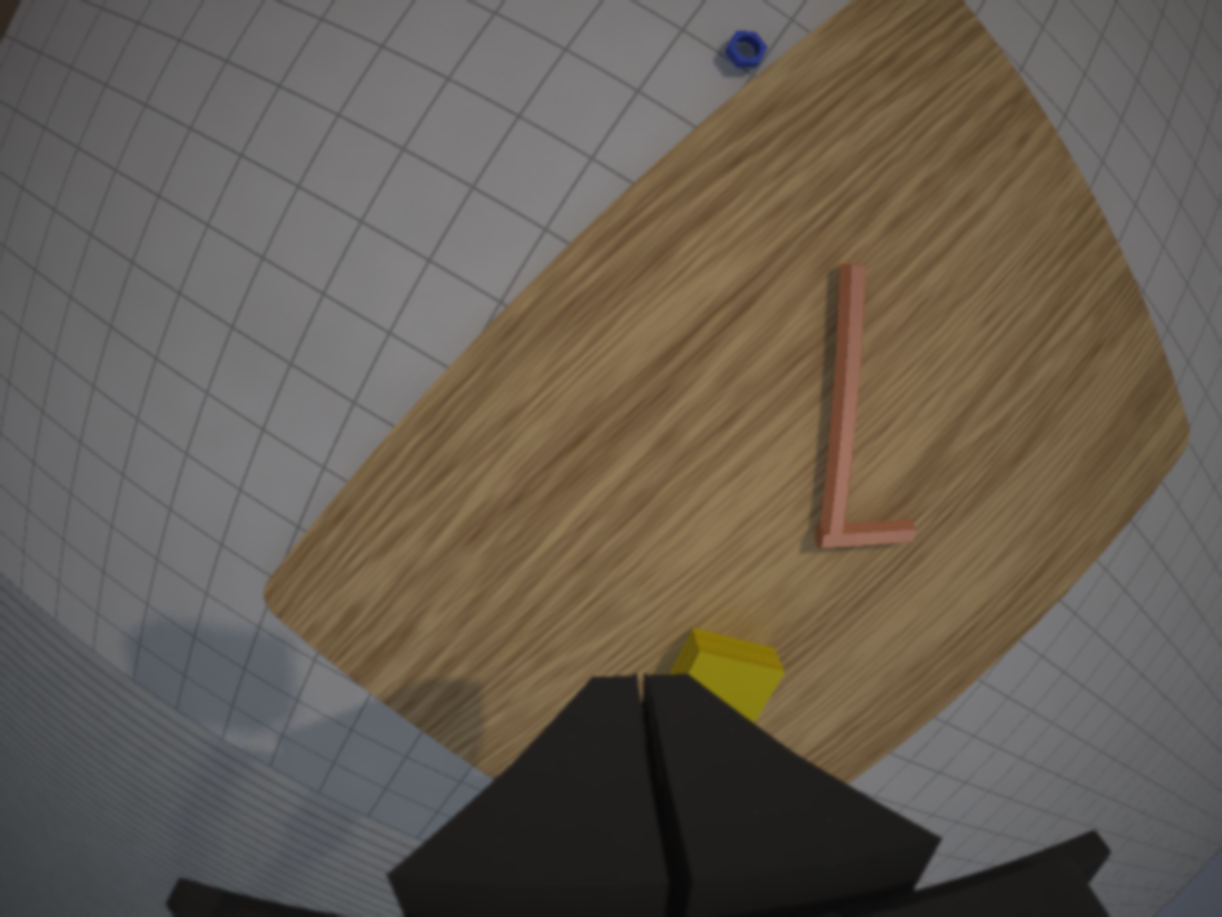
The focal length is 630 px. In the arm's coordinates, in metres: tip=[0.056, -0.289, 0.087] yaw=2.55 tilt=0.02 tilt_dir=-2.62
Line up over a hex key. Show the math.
Hex key: at (846, 428)
Where the gripper would land: (616, 544)
Offset right in the image: about 0.064 m
Offset up in the image: about 0.037 m
Image right, in the arm's axes = (cos(yaw), sin(yaw)) = (cos(2.55), sin(2.55)) = (-0.830, 0.558)
Image up, in the arm's axes = (-sin(yaw), cos(yaw)) = (-0.558, -0.830)
Move = offset right * image right + offset up * image up = 0.064 * (-0.830, 0.558) + 0.037 * (-0.558, -0.830) = (-0.074, 0.005) m
Target = tip + move = (0.056, -0.289) + (-0.074, 0.005) = (-0.018, -0.284) m
Length of the move = sqrt((-0.074)^2 + 0.005^2) = 0.074 m
Lined up to begin with (within 0.02 m)? 0.074 >= 0.02, so no
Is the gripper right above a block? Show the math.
Block: at (732, 669)
Where the gripper would land: (616, 544)
Offset right in the image: about 0.036 m
Offset up in the image: about -0.037 m
Image right, in the arm's axes = (cos(yaw), sin(yaw)) = (cos(2.55), sin(2.55)) = (-0.830, 0.558)
Image up, in the arm's axes = (-sin(yaw), cos(yaw)) = (-0.558, -0.830)
Move = offset right * image right + offset up * image up = 0.036 * (-0.830, 0.558) + (-0.037) * (-0.558, -0.830) = (-0.009, 0.051) m
Target = tip + move = (0.056, -0.289) + (-0.009, 0.051) = (0.047, -0.238) m
Length of the move = sqrt((-0.009)^2 + 0.051^2) = 0.052 m
Lined up (within 0.02 m)? 0.052 >= 0.02, so no
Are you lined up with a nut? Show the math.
Nut: at (753, 42)
Where the gripper would land: (616, 544)
Offset right in the image: about 0.036 m
Offset up in the image: about 0.145 m
Image right, in the arm's axes = (cos(yaw), sin(yaw)) = (cos(2.55), sin(2.55)) = (-0.830, 0.558)
Image up, in the arm's axes = (-sin(yaw), cos(yaw)) = (-0.558, -0.830)
Move = offset right * image right + offset up * image up = 0.036 * (-0.830, 0.558) + 0.145 * (-0.558, -0.830) = (-0.111, -0.100) m
Target = tip + move = (0.056, -0.289) + (-0.111, -0.100) = (-0.055, -0.389) m
Length of the move = sqrt((-0.111)^2 + (-0.100)^2) = 0.149 m
Lined up (within 0.02 m)? 0.149 >= 0.02, so no
